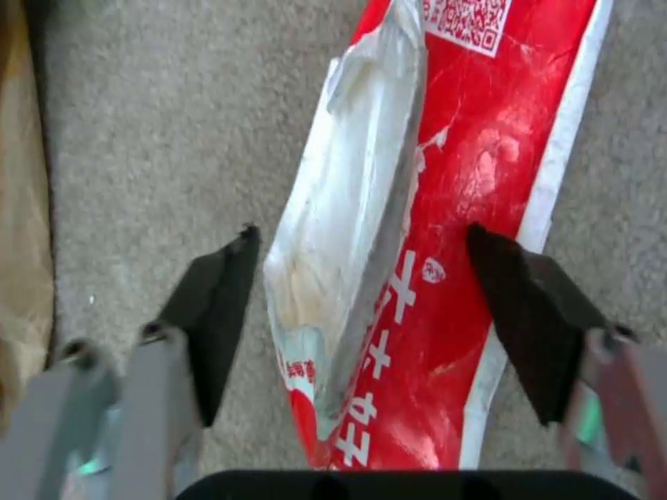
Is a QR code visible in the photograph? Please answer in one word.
Yes
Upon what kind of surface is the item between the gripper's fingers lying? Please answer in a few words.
On a speckled grey surface
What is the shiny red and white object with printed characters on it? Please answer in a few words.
A crumpled plastic package
What's the range from the camera to pixel (473, 442)? Reply in plain English.
The estimated depth of pixel (473, 442) from the camera is 12.0 centimetres.
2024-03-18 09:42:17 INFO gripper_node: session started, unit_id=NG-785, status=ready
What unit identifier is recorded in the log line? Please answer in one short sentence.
The recorded unit identifier is NG-785.
Pixel (113, 67) and the spot @ (472, 181): which is further from the camera? Reply in plain English.
Of pixel (113, 67) and the spot @ (472, 181), the one farther from the camera is pixel (113, 67).
